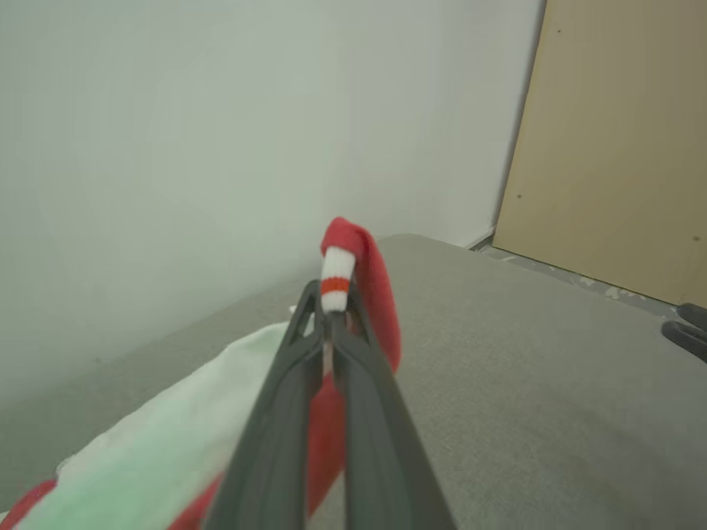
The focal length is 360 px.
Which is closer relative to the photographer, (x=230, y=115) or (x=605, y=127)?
(x=230, y=115)

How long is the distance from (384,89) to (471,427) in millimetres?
676

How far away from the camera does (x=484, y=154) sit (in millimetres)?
1197

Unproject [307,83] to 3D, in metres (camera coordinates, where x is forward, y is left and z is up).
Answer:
(0.602, 0.077, 0.305)

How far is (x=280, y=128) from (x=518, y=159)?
2.867ft

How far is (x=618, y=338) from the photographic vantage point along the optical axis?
41.6 cm

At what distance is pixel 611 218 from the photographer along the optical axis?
108.4cm

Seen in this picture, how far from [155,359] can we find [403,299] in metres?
0.284

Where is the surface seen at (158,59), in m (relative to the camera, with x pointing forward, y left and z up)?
(0.418, 0.237, 0.251)

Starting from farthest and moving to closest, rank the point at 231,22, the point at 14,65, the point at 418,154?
the point at 418,154, the point at 231,22, the point at 14,65

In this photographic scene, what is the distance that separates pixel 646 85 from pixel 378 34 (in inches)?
29.23

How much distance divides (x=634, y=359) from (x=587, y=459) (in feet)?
0.570

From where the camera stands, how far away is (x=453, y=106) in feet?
3.178

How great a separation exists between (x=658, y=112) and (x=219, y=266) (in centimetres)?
113.0

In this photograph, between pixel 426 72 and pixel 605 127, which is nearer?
pixel 426 72

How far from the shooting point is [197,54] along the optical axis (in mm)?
452

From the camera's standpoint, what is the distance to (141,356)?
0.331 meters

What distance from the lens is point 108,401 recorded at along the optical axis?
273mm

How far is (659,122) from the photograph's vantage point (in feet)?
3.118

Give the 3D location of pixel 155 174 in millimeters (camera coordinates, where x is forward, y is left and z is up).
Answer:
(450, 259, 120)

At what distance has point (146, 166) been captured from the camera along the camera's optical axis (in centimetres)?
44.0

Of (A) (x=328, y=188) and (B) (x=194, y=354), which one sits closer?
(B) (x=194, y=354)

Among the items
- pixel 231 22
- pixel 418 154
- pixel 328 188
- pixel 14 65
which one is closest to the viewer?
pixel 14 65
